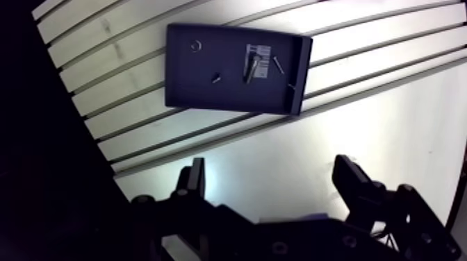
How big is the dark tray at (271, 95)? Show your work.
Real size: about 20.9 cm
Edge pixels: (166, 64), (306, 74)
Apparent size = sqrt((306 - 166)^2 + (74 - 64)^2) = 140 px
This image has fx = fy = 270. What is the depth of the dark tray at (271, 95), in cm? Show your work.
Distance = focal length * real size / apparent size = 270 * 20.9 / 140 = 40.3 cm
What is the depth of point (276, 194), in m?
0.499
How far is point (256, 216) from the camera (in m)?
0.523
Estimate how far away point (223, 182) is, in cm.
48.6
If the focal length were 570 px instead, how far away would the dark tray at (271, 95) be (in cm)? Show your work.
Distance = focal length * real size / apparent size = 570 * 20.9 / 140 = 85.1 cm
